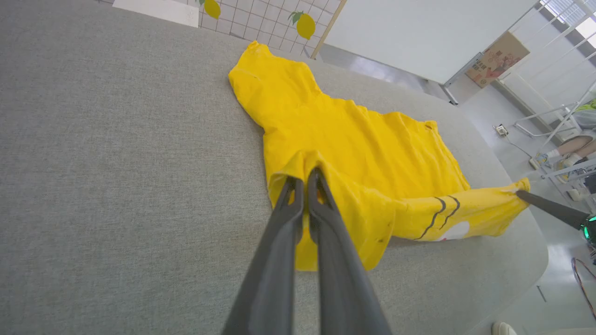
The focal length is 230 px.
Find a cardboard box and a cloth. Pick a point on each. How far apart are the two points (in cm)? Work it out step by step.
Cardboard box: pixel (505, 52), depth ≈ 217.3 cm
Cloth: pixel (317, 129), depth ≈ 31.4 cm
Offset in the image plane ≈ 230.4 cm
Depth offset = 217.3 − 31.4 = 185.9 cm
Total distance = √(offset in the image plane² + depth offset²) = √(230.4² + 185.9²) = 296.0 cm
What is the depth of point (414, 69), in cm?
144.1
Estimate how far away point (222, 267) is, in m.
0.194
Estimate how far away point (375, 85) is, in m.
0.495
